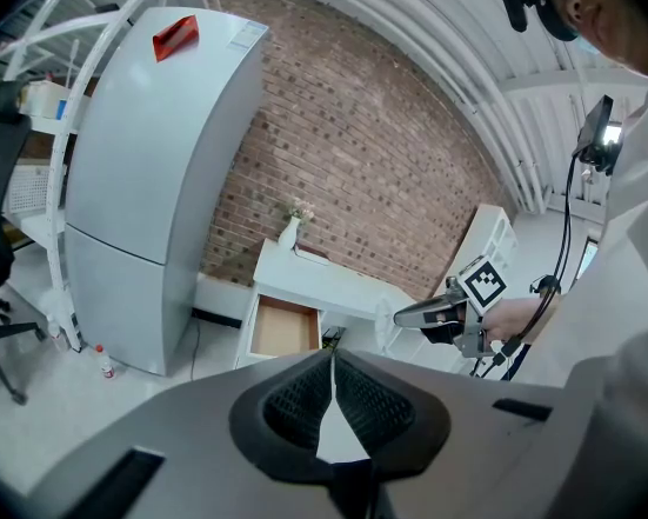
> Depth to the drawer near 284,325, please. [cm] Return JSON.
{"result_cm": 82.3}
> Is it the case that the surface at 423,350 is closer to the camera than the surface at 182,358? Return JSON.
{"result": false}
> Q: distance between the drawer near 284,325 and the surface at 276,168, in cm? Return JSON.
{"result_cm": 94.1}
